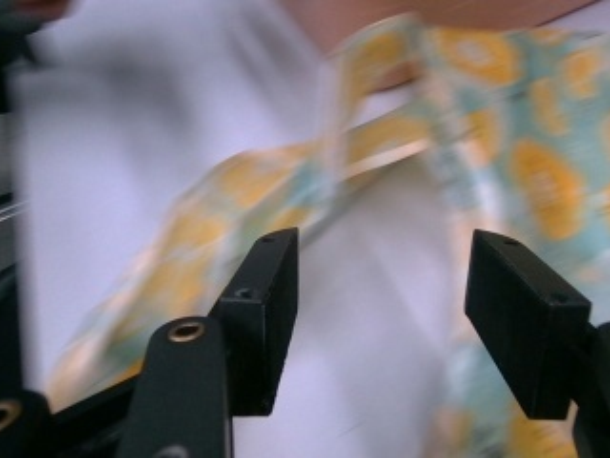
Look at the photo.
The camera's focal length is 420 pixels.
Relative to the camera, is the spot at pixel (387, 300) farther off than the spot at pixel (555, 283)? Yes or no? yes
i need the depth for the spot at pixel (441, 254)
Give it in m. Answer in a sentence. The depth is 0.176 meters.
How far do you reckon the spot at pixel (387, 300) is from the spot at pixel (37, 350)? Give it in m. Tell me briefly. Roughly 0.160 meters in a straight line.
